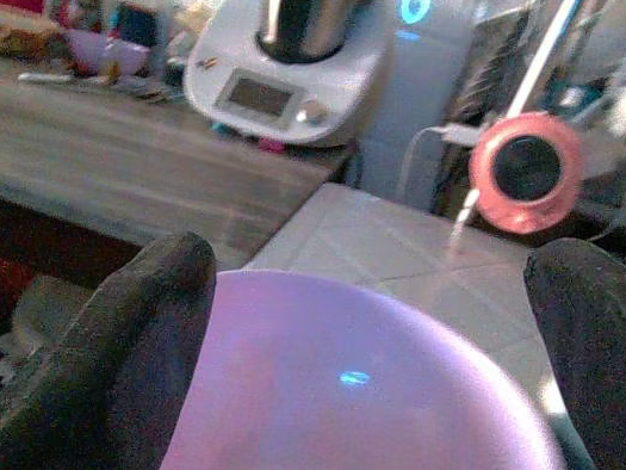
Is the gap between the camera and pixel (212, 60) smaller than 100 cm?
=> yes
